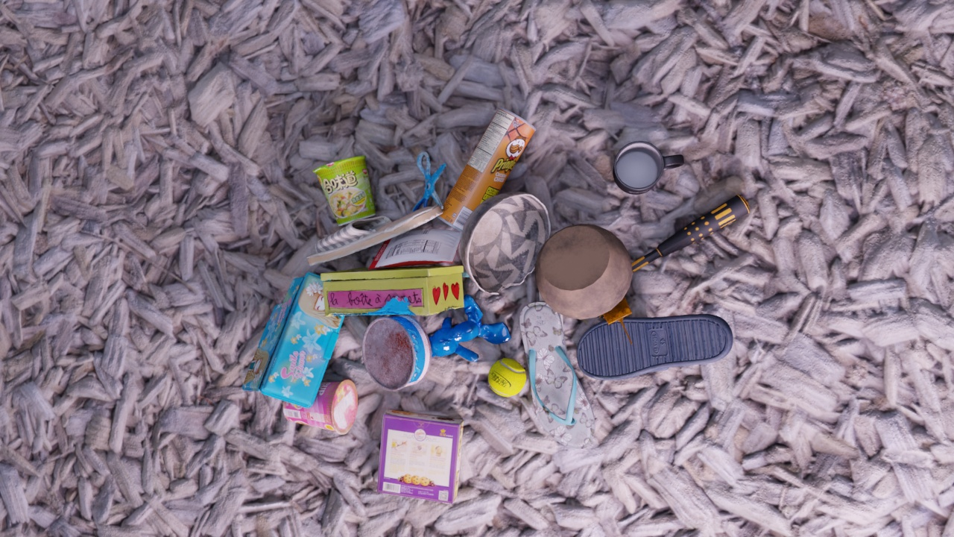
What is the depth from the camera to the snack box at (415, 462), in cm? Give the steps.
Opposite edges: (420, 414), (420, 499)
Physical size across the view: about 15.4 cm
Size in the image = 499 - 414 = 85 px
Focal length: about 680 px
Distance = focal length * physical size / size in the image = 680 * 15.4 / 85 = 123.2 cm
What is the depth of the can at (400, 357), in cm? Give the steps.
Opposite edges: (395, 315), (395, 390)
Physical size across the view: about 13.2 cm
Size in the image = 390 - 315 = 75 px
Distance = focal length * physical size / size in the image = 680 * 13.2 / 75 = 119.7 cm
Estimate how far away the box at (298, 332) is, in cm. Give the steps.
Opposite edges: (320, 276), (274, 398)
Physical size across the view: about 23.3 cm
Size in the image = sqrt((320 - 274)^2 + (398 - 276)^2) = 130 px
Distance = focal length * physical size / size in the image = 680 * 23.3 / 130 = 121.9 cm
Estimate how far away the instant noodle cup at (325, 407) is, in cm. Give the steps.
Opposite edges: (282, 406), (358, 406)
Physical size across the view: about 13.7 cm
Size in the image = 358 - 282 = 76 px
Distance = focal length * physical size / size in the image = 680 * 13.7 / 76 = 122.6 cm
